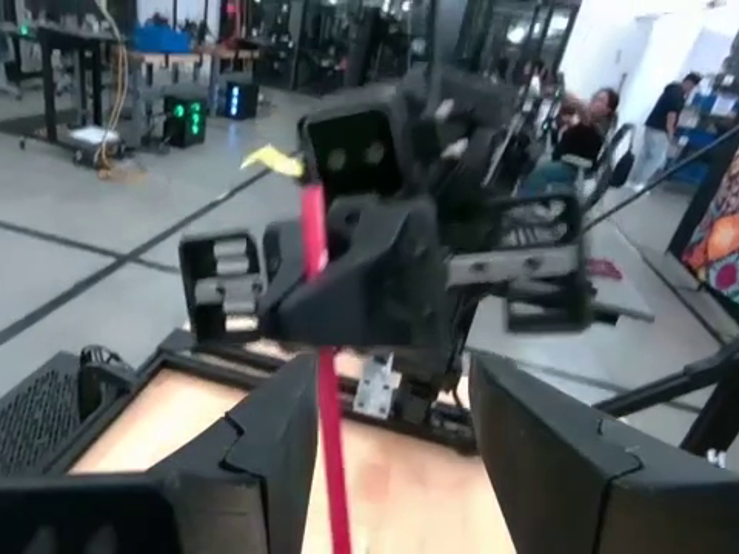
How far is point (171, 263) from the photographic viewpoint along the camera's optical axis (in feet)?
8.93

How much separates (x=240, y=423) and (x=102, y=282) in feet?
8.78

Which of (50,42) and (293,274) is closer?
(293,274)

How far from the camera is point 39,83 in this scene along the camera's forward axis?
5238 mm

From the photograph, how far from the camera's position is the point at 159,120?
4.54 meters

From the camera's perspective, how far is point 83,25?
3.60m

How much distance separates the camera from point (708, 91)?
438.7 cm

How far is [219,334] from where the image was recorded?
23.8 centimetres

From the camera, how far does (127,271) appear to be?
8.334 ft

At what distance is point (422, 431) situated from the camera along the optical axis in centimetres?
68.0

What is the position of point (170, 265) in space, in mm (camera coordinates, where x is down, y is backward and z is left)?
(-64, -2702, 1102)

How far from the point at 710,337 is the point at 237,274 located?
3.86 meters

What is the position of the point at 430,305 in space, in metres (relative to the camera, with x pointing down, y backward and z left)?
(0.011, -0.193, -0.023)

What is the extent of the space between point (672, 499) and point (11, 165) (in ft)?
14.37

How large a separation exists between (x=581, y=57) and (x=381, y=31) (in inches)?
169.53

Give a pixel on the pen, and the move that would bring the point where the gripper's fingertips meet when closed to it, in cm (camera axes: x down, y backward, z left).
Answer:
(314, 228), offset (-3.6, -5.0, 2.3)

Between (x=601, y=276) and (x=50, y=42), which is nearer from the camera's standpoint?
(x=601, y=276)

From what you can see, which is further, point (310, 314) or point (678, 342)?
point (678, 342)
